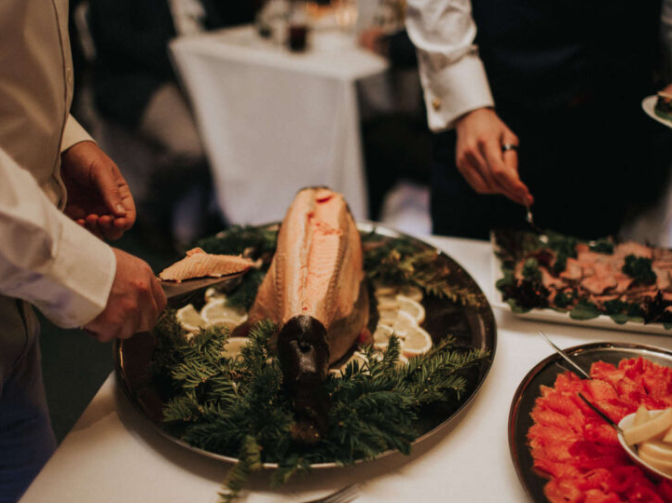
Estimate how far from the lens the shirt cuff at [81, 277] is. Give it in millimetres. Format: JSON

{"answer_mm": 591}

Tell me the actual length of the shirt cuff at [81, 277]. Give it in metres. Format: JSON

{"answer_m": 0.090}

